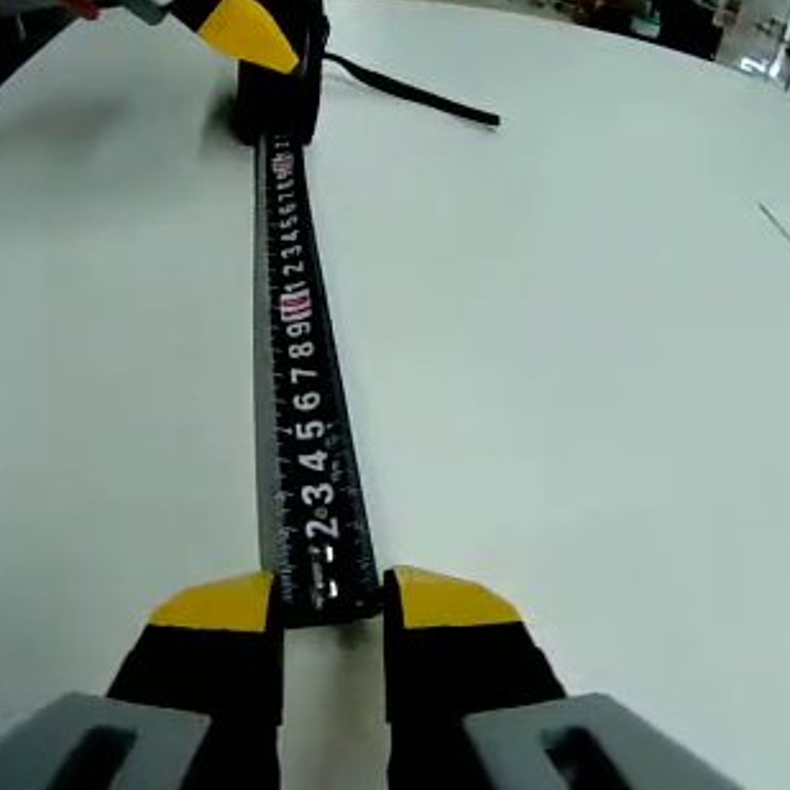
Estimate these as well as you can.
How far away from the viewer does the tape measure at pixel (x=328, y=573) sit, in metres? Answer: 0.117 metres
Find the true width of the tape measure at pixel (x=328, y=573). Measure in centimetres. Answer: 2.4 centimetres
